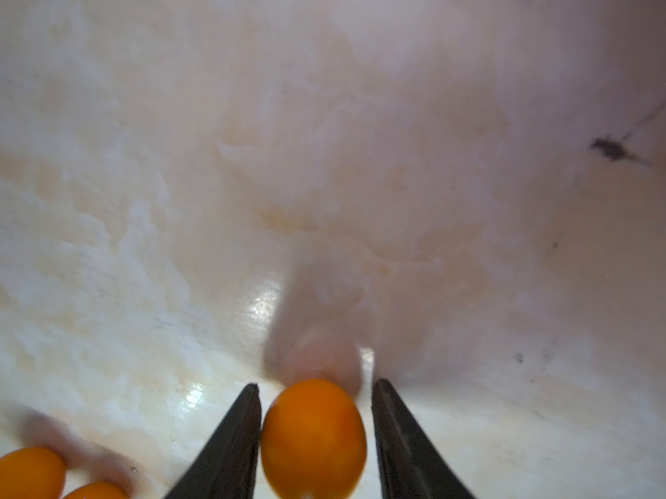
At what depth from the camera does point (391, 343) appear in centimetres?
9.4

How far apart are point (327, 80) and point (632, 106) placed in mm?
71

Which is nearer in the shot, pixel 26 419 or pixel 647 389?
pixel 647 389

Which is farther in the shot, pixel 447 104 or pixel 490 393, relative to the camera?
pixel 490 393

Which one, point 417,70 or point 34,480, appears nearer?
point 417,70

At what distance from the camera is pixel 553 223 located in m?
0.078

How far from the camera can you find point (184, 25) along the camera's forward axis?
6.8 cm

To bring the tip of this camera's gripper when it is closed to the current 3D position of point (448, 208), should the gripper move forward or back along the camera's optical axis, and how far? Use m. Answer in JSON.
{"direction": "back", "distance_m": 0.017}

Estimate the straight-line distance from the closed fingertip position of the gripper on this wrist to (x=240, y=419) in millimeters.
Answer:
28

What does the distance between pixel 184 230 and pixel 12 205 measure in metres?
0.063

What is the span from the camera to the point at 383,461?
0.087 metres

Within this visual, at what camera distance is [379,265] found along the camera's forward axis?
0.086 m

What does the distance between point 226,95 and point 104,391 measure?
123mm

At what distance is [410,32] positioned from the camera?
6.6 cm

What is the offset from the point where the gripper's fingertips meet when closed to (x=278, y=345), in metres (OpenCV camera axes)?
(-0.013, -0.015, 0.002)

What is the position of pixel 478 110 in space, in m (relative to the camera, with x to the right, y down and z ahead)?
(0.036, -0.032, 0.070)

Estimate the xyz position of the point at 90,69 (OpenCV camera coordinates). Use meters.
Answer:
(-0.069, -0.048, 0.073)

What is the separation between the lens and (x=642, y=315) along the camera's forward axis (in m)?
0.084

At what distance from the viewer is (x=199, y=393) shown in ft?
0.358

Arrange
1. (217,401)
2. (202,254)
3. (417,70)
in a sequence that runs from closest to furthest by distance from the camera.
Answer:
(417,70), (202,254), (217,401)

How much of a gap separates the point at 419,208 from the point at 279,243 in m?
0.042

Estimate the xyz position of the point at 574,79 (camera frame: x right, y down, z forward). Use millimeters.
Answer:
(56, -37, 67)

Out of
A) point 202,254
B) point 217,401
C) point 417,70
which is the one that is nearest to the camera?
point 417,70

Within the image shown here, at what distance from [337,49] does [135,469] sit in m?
0.180

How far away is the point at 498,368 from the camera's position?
9.4 centimetres

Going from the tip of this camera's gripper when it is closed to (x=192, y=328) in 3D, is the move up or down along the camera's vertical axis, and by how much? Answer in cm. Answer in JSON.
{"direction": "up", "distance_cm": 2.0}
